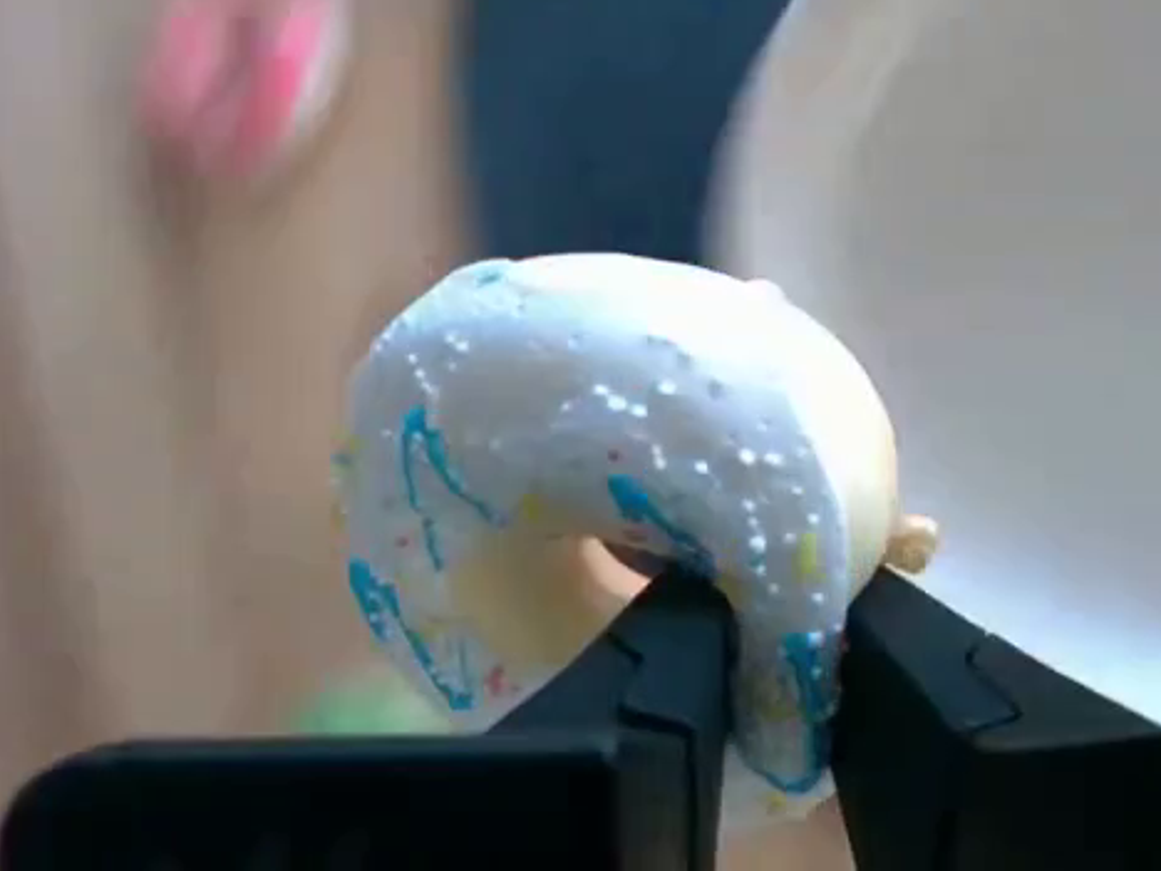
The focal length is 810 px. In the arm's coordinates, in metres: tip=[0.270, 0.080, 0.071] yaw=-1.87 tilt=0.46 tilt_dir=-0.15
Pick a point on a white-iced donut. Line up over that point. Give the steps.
White-iced donut: at (613, 475)
Spot straight below the gripper: (776, 564)
Error right in the picture ≈ -0.018 m
Error up in the picture ≈ 0.011 m
Picture right, in the arm's axes = (cos(yaw), sin(yaw)) = (cos(-1.87), sin(-1.87)) = (-0.295, -0.956)
Picture up, in the arm's axes = (-sin(yaw), cos(yaw)) = (0.956, -0.295)
Move = error right * picture right + error up * picture up = -0.018 * (-0.295, -0.956) + 0.011 * (0.956, -0.295) = (0.016, 0.014) m
Goal = tip + move = (0.270, 0.080) + (0.016, 0.014) = (0.286, 0.094) m
Length of the move = sqrt(0.016^2 + 0.014^2) = 0.021 m
Already lined up (within 0.02 m)? 0.021 >= 0.02, so no
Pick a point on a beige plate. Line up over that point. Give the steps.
Beige plate: at (1134, 351)
Spot straight below the gripper: (776, 564)
Error right in the picture ≈ 0.084 m
Error up in the picture ≈ 0.044 m
Picture right, in the arm's axes = (cos(yaw), sin(yaw)) = (cos(-1.87), sin(-1.87)) = (-0.295, -0.956)
Picture up, in the arm's axes = (-sin(yaw), cos(yaw)) = (0.956, -0.295)
Move = error right * picture right + error up * picture up = 0.084 * (-0.295, -0.956) + 0.044 * (0.956, -0.295) = (0.017, -0.093) m
Goal = tip + move = (0.270, 0.080) + (0.017, -0.093) = (0.287, -0.013) m
Length of the move = sqrt(0.017^2 + (-0.093)^2) = 0.095 m
Already lined up (within 0.02 m)? 0.095 >= 0.02, so no
